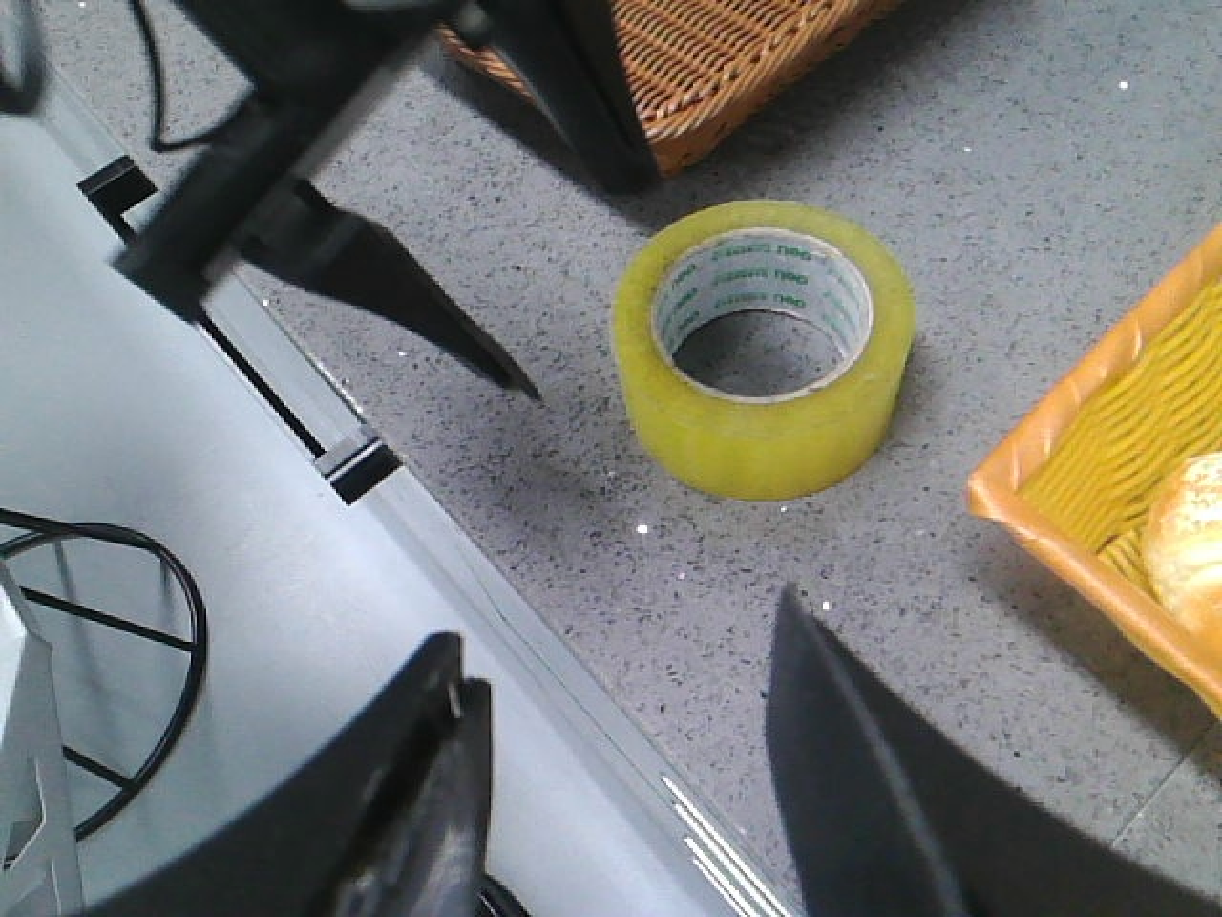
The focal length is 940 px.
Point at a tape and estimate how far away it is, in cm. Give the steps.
Location: (745, 256)
Edges: (763, 201), (763, 499)
Size in the image = 499 - 201 = 298 px
True size: about 11.7 cm
Depth = focal length * true size / size in the image = 940 * 11.7 / 298 = 36.9 cm
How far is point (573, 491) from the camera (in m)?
0.37
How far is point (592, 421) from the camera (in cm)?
38.8
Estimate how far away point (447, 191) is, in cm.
46.7
